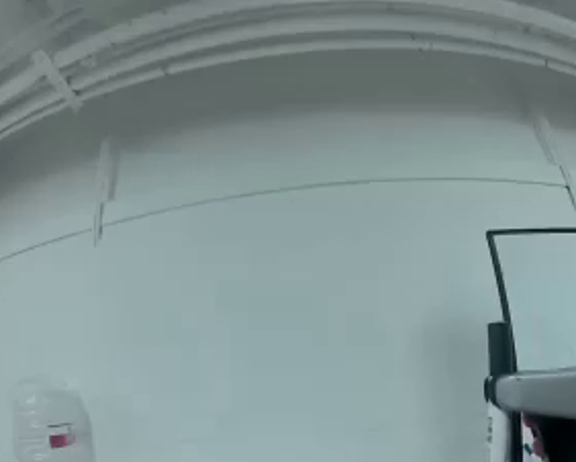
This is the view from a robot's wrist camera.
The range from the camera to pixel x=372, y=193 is 1417mm.
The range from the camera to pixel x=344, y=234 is 1332mm.
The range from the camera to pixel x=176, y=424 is 1019mm.
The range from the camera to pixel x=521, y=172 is 1440mm.
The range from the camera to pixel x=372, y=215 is 1363mm.
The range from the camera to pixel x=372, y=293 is 1201mm.
